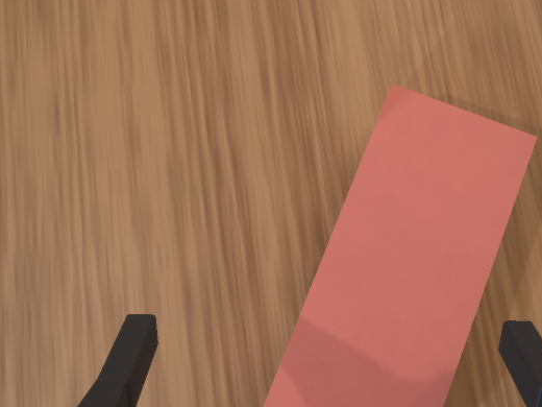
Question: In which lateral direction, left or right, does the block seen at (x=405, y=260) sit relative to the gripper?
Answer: right

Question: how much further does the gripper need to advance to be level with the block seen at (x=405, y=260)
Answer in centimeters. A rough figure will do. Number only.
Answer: 3

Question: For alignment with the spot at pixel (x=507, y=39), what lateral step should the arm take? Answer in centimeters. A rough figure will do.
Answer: right by 8

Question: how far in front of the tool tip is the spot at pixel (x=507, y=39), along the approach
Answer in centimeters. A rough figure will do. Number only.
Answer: 11

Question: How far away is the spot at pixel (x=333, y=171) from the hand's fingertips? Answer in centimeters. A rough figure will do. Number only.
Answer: 9

